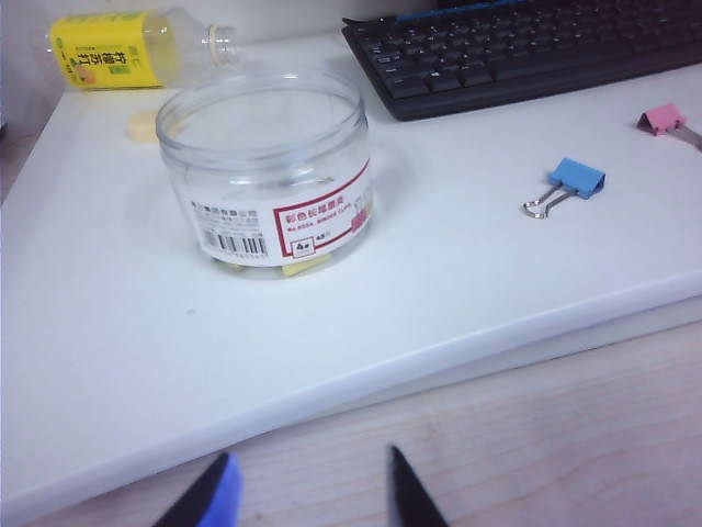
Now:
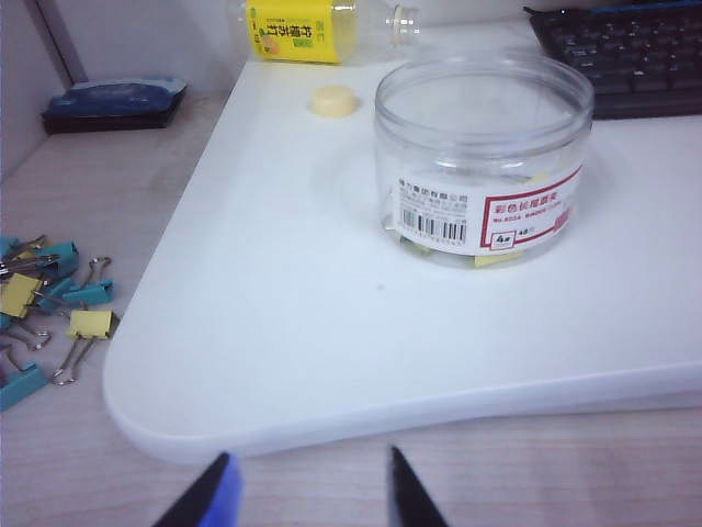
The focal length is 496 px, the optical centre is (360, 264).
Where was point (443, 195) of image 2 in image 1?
[233, 212]
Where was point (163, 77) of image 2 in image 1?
out of view
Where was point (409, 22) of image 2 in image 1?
[225, 41]
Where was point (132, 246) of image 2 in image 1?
out of view
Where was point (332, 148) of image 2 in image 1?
[151, 175]
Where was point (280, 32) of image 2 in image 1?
[92, 60]
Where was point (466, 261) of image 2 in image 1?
[277, 272]
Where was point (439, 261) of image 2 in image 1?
[252, 276]
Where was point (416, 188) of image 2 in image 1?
[207, 208]
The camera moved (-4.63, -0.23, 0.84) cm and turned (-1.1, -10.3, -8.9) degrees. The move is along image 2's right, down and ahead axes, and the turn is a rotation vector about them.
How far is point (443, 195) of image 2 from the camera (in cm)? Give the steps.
In image 1: (233, 212)
Lens distortion: small
Corrected for the turn = (233, 212) rotated by (1.1, 10.3, 8.9) degrees = (334, 192)
Shift in x = 334 - 443 = -109 px
Pixels from centre = 334 - 360 = -26 px
Depth = (focal length × move right - pixels from centre × move ahead) / shift = (496 × (-4.63) - (-26) × 0.84) / (-109) = (-2296.48 - (-21.84)) / (-109) = -2274.64 / (-109) = 20.9 cm
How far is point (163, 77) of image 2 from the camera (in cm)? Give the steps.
In image 1: out of view, so can't triangulate
Depth ≈ 51.8 cm
